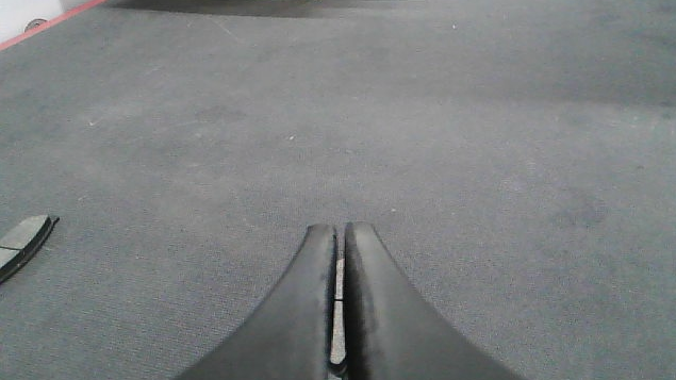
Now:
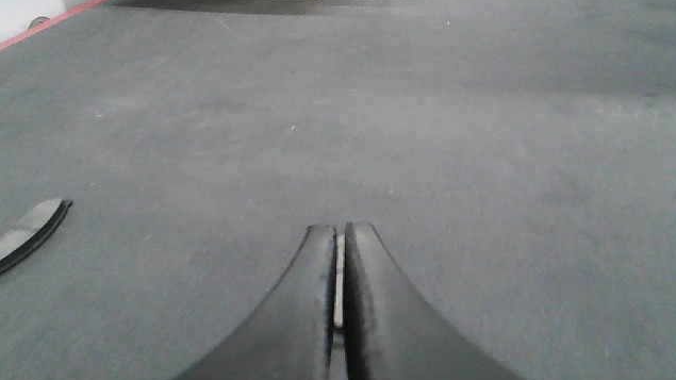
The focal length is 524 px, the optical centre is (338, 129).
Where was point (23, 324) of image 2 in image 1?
[3, 353]
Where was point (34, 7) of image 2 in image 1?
[31, 9]
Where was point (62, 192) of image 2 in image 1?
[48, 207]
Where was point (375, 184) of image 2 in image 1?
[377, 201]
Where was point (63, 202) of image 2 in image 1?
[48, 219]
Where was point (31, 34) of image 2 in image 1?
[26, 37]
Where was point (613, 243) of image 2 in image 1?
[631, 269]
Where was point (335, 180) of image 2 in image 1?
[335, 196]
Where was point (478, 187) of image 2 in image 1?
[486, 206]
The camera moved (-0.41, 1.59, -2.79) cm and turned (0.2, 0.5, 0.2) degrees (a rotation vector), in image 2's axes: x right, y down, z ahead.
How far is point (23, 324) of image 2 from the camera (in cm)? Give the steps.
In image 1: (3, 353)
Lens distortion: small
With the camera's turn undone = (3, 353) rotated by (-0.2, -0.5, -0.2) degrees = (-3, 358)
Shift in y = 358 − 324 = 34 px
Pixels from centre = 358 − 129 = 229 px
Depth = (focal length × move down − pixels from centre × move ahead) ÷ shift = (524 × 1.59 − 229 × (-2.79)) ÷ 34 = (833.16 − (-638.91)) ÷ 34 = 1472.07 ÷ 34 = 43.3 cm
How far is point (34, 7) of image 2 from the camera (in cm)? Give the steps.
In image 1: (31, 9)
Lens distortion: small
With the camera's turn undone = (31, 9) rotated by (-0.2, -0.5, -0.2) degrees = (25, 11)
Shift in x = 25 − 34 = -9 px, too small to triangulate
Depth ≈ 113.0 cm
